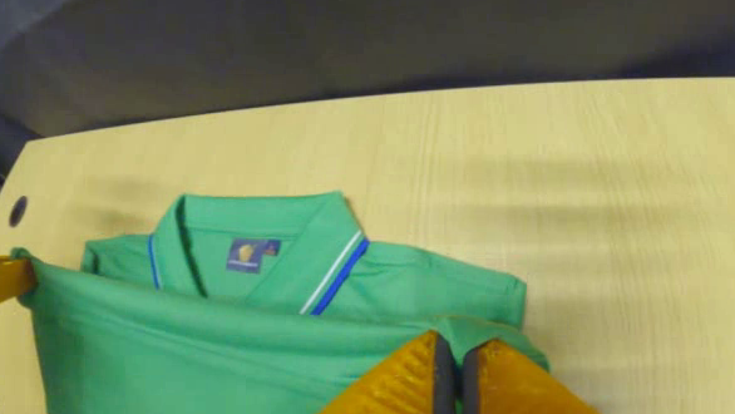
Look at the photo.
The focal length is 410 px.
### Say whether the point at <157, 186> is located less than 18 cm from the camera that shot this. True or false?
False

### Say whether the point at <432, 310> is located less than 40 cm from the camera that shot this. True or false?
True

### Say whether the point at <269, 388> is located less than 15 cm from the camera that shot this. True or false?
False

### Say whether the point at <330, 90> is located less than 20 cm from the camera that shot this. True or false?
False

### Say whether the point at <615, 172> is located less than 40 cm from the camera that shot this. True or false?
True

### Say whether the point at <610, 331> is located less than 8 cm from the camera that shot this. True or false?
False

